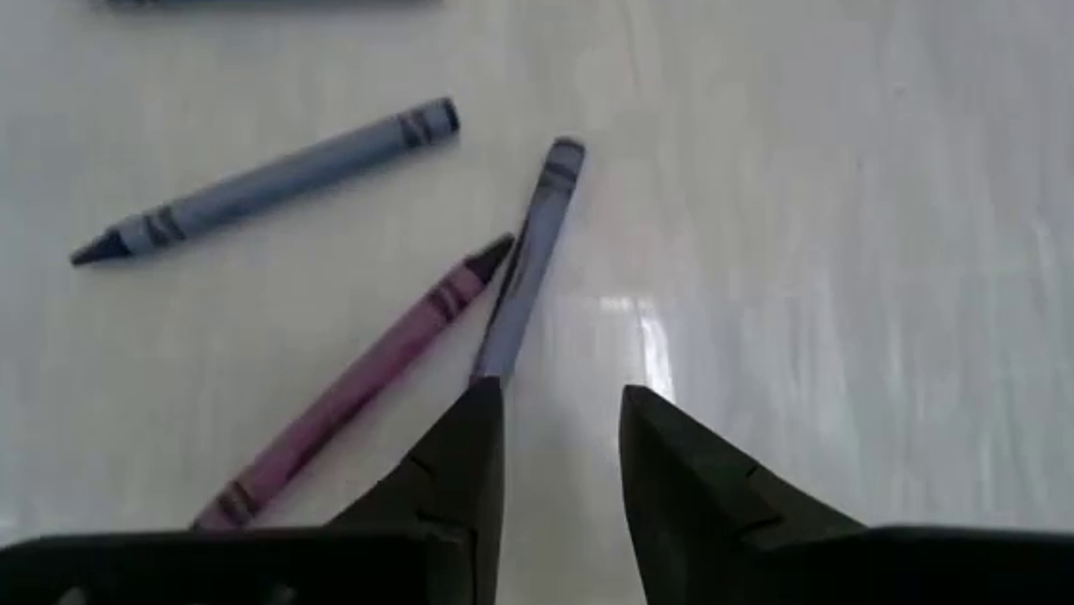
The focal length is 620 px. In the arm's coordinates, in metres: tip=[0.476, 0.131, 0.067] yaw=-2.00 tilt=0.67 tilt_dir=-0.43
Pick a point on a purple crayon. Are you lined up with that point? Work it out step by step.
Purple crayon: at (395, 351)
Spot straight below the gripper: (553, 431)
Offset right in the image ≈ -0.034 m
Offset up in the image ≈ 0.017 m
Image right, in the arm's axes = (cos(yaw), sin(yaw)) = (cos(-2.00), sin(-2.00)) = (-0.416, -0.909)
Image up, in the arm's axes = (-sin(yaw), cos(yaw)) = (0.909, -0.416)
Move = offset right × image right + offset up × image up = -0.034 × (-0.416, -0.909) + 0.017 × (0.909, -0.416) = (0.030, 0.024) m
Target = tip + move = (0.476, 0.131) + (0.030, 0.024) = (0.506, 0.155) m
Length of the move = √(0.030² + 0.024²) = 0.038 m
Lined up (within 0.02 m)? 0.038 ≥ 0.02, so no
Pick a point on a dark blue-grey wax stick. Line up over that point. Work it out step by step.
Dark blue-grey wax stick: at (416, 129)
Spot straight below the gripper: (553, 431)
Offset right in the image ≈ -0.032 m
Offset up in the image ≈ 0.070 m
Image right, in the arm's axes = (cos(yaw), sin(yaw)) = (cos(-2.00), sin(-2.00)) = (-0.416, -0.909)
Image up, in the arm's axes = (-sin(yaw), cos(yaw)) = (0.909, -0.416)
Move = offset right × image right + offset up × image up = -0.032 × (-0.416, -0.909) + 0.070 × (0.909, -0.416) = (0.077, 0.000) m
Target = tip + move = (0.476, 0.131) + (0.077, 0.000) = (0.553, 0.131) m
Length of the move = √(0.077² + 0.000²) = 0.077 m
Lined up before moving (within 0.02 m)? 0.077 ≥ 0.02, so no
